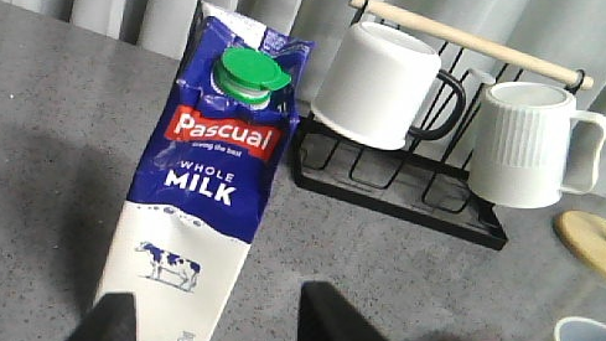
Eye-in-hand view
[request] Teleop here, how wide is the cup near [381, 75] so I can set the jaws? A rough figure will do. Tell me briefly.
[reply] The real width of the cup near [381, 75] is roughly 13 centimetres.
